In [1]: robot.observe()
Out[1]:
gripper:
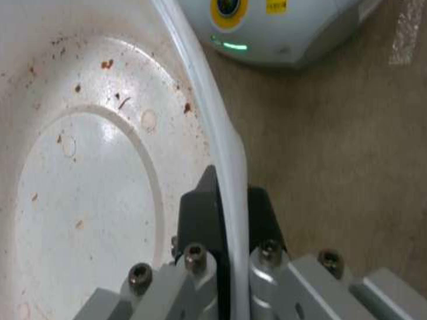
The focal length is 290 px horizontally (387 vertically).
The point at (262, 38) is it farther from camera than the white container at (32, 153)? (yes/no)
yes

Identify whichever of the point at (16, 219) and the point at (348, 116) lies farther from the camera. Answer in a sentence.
Of the point at (16, 219) and the point at (348, 116), the one sitting further away is the point at (348, 116).

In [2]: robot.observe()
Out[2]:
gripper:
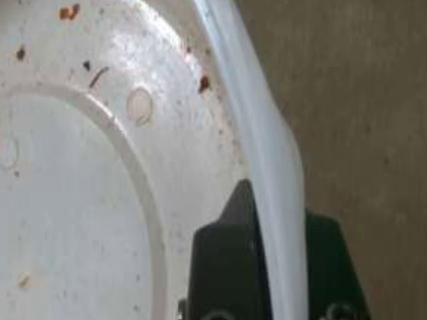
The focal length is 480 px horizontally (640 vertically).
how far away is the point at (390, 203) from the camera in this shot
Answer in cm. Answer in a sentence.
From the viewpoint of this photo, the point at (390, 203) is 73.0 centimetres away.

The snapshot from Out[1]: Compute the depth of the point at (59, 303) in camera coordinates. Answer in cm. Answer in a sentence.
The distance between the lens and the point at (59, 303) is 18.2 centimetres.

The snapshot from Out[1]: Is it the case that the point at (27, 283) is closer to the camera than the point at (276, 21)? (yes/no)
yes

